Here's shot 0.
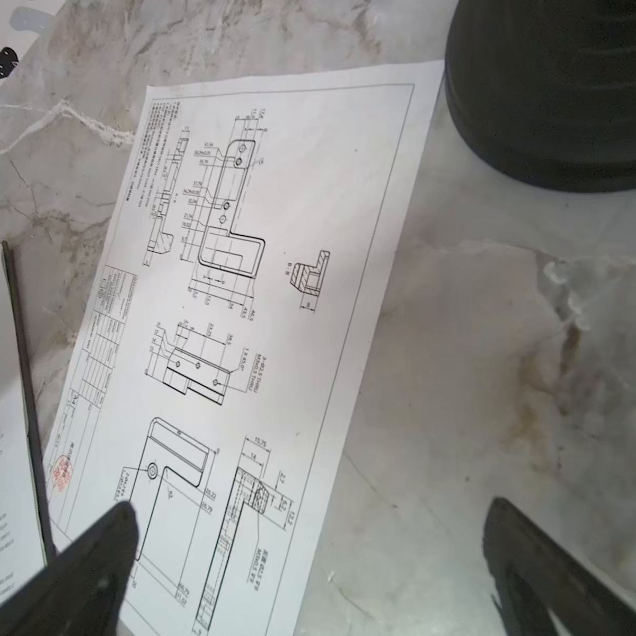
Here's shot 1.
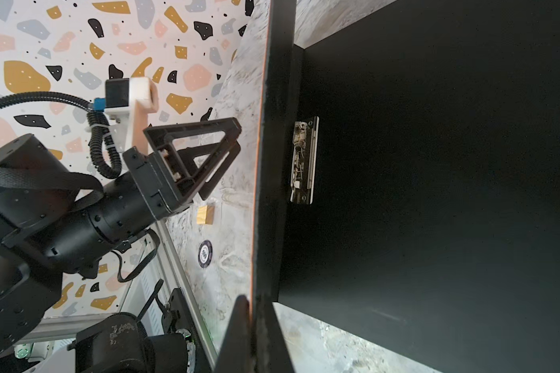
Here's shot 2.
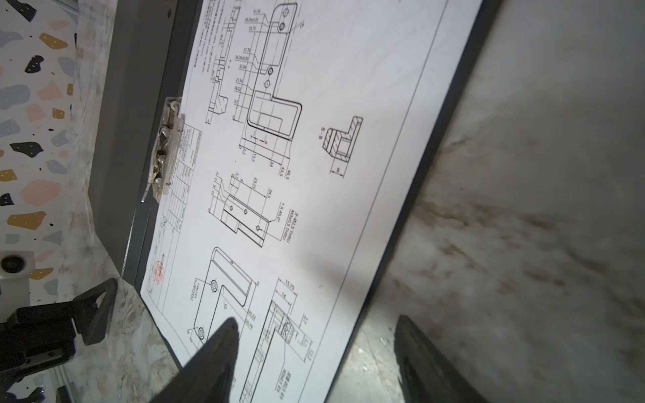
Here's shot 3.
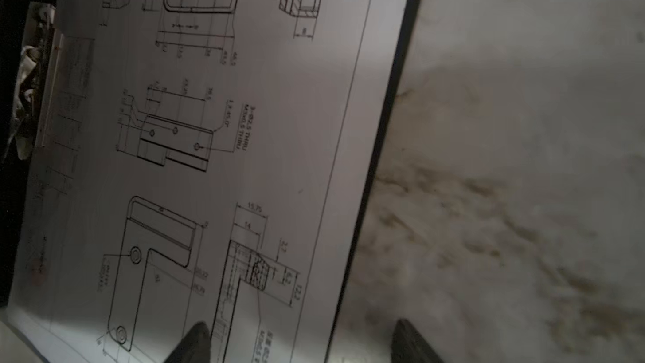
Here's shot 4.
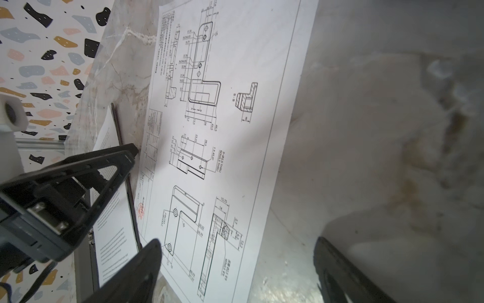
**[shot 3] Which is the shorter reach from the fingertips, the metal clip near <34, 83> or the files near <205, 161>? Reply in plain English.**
The fingertips lie closer to one of the metal clip near <34, 83> and the files near <205, 161>: the files.

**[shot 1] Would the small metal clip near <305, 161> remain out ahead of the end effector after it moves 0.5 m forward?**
nope

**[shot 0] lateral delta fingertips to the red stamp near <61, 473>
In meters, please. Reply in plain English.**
The left-right offset of the red stamp near <61, 473> with respect to the end effector is 0.166 m to the left.

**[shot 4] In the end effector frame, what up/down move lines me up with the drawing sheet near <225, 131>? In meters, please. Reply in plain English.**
Relative to where the jaws point in the wrist view, the drawing sheet near <225, 131> is 0.036 m up.

